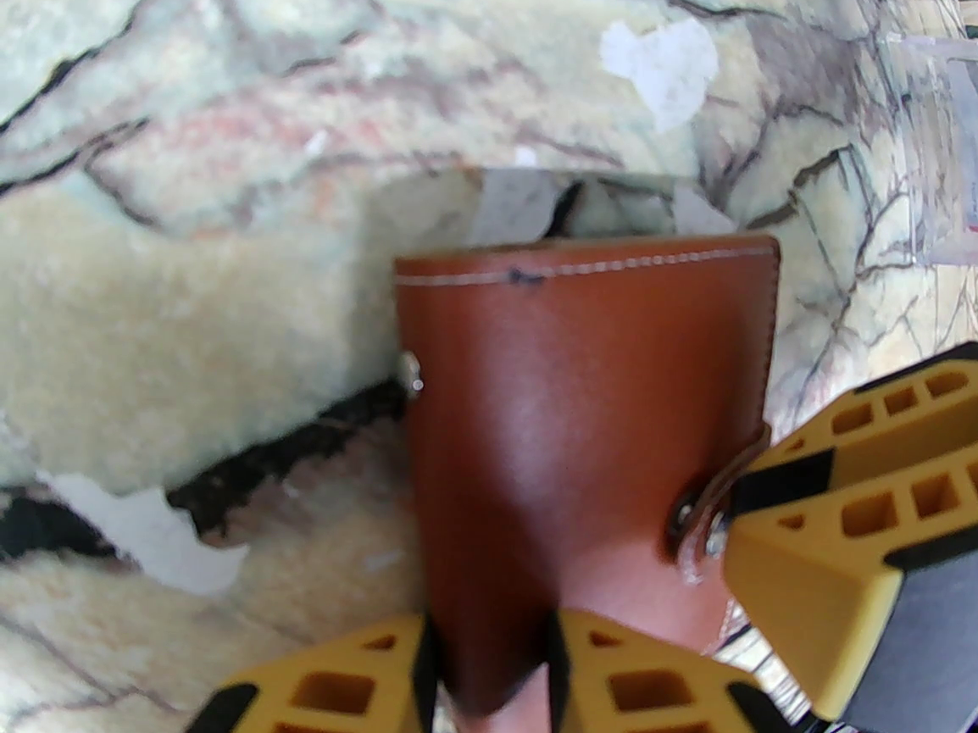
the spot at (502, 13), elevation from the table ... 0 cm
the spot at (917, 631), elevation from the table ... 7 cm
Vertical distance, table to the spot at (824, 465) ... 3 cm
